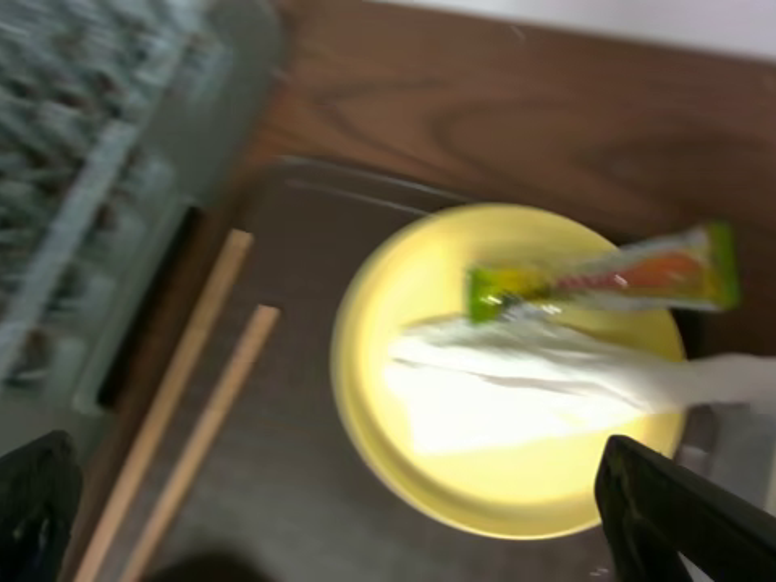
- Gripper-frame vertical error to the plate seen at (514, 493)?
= down 14.6 cm
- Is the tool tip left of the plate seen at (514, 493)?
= yep
